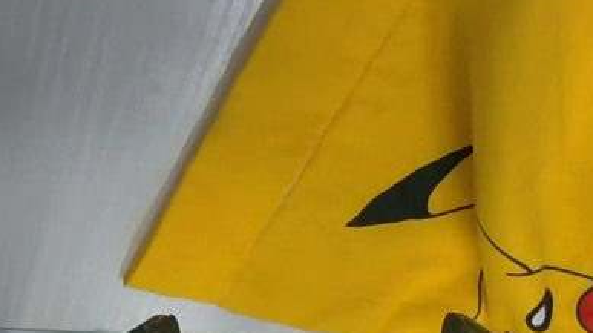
<question>How far ahead of the fingertips is the cloth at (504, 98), measured along the gripper's pointing direction?
[a] 11.1 cm [b] 19.1 cm</question>
<answer>a</answer>
<question>is the cloth on the gripper's right side
[a] Yes [b] No</question>
<answer>a</answer>
